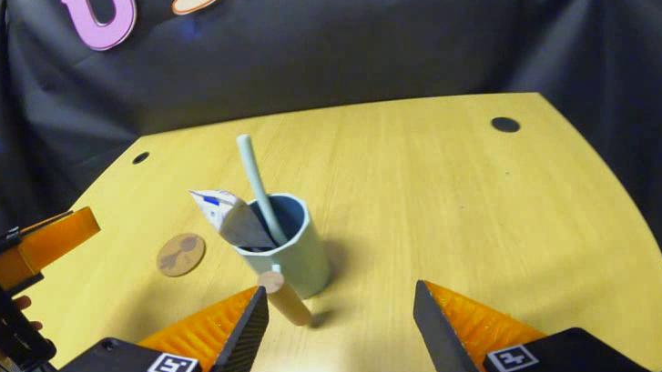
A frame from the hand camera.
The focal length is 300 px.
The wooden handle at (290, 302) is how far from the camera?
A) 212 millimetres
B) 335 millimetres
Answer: A)
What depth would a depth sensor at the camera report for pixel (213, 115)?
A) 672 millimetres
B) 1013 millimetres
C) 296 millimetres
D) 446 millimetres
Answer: A)
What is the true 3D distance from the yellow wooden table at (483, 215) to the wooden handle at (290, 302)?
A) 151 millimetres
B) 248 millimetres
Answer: B)
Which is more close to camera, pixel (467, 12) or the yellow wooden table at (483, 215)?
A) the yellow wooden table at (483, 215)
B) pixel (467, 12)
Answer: A)
